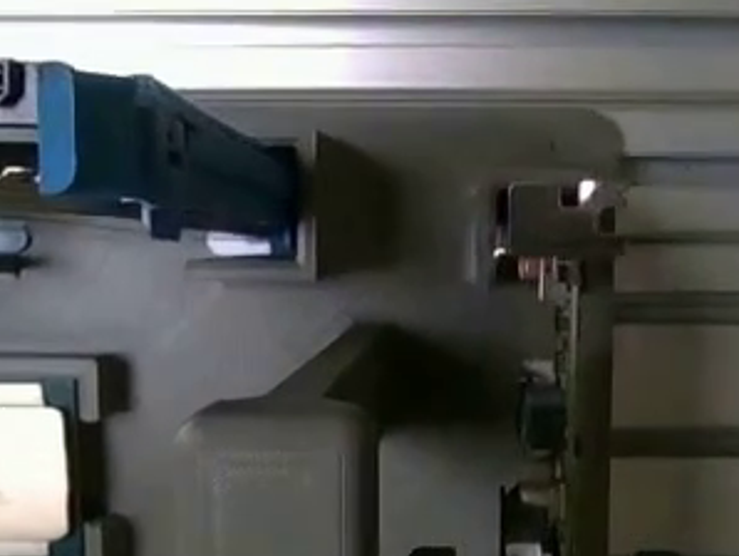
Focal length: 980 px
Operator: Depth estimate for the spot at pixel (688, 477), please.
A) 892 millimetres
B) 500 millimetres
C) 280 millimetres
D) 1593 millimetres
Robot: C
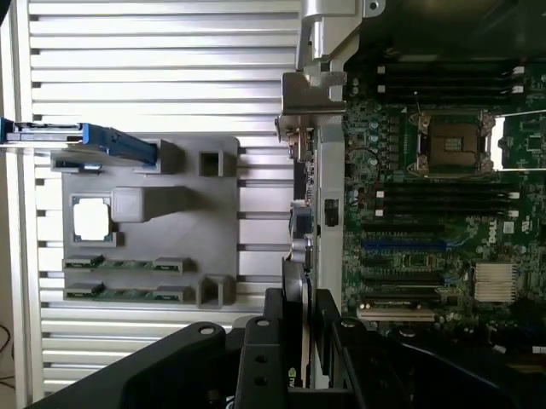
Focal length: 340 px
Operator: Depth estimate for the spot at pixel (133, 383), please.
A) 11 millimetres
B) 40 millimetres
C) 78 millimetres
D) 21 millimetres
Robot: C
